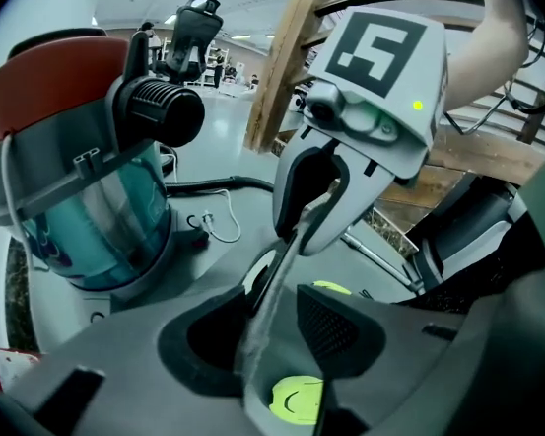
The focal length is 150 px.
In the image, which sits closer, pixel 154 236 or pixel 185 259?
pixel 154 236

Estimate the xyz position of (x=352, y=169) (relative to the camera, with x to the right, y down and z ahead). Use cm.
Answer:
(6.9, -4.2, 11.6)

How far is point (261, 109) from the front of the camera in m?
0.74

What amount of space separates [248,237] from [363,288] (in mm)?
458

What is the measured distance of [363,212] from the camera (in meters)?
0.12

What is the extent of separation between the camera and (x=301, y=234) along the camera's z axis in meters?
0.14

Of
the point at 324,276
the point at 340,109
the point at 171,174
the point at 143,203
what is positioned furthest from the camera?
the point at 171,174

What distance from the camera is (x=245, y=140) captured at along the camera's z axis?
91.4cm

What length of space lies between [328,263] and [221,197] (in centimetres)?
46.9

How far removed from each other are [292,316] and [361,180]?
385 millimetres

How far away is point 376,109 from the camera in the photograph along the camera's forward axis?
0.09 m

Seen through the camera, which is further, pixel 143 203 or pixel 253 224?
pixel 253 224

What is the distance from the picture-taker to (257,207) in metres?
0.58

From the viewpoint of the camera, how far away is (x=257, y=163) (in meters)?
0.82

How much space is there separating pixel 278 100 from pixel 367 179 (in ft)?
2.77

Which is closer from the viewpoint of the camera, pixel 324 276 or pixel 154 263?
pixel 154 263

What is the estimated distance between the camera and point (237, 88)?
3.25m

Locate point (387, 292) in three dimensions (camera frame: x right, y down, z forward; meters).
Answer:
(0.477, 0.310, 0.491)

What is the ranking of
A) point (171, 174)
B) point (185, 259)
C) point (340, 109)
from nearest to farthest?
1. point (340, 109)
2. point (185, 259)
3. point (171, 174)

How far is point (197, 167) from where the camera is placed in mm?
631

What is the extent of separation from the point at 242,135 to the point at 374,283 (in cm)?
126.0

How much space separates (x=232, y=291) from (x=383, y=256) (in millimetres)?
815

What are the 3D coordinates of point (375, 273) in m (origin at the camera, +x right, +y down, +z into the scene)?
(0.440, 0.238, 0.541)
